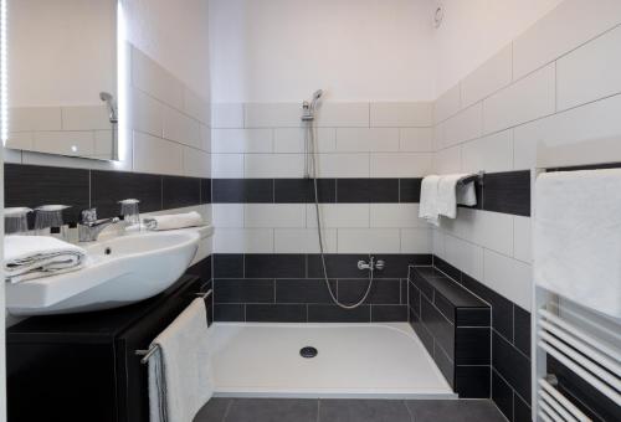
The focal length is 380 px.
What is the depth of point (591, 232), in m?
1.07
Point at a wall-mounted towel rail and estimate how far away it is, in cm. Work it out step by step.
Pixel: (155, 346)
Opposite edges: (140, 363), (210, 289)
Span in pixels = sqrt((210 - 140)^2 + (363 - 289)^2) = 102 px
True span ≈ 27.9 cm
Depth = focal length * true span / span in pixels = 380 * 27.9 / 102 = 103.9 cm
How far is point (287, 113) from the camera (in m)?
2.48
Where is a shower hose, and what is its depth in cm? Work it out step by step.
Pixel: (319, 235)
Opposite edges: (307, 121), (349, 307)
Span in pixels = sqrt((349 - 307)^2 + (307 - 121)^2) = 191 px
True span ≈ 126.3 cm
Depth = focal length * true span / span in pixels = 380 * 126.3 / 191 = 251.3 cm
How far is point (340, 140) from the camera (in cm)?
249.3
